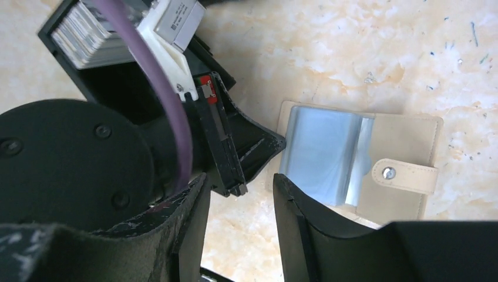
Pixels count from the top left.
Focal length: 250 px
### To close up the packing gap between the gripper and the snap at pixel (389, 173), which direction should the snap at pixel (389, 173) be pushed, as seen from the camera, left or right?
left

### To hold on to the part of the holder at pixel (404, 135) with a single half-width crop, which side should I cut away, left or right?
left

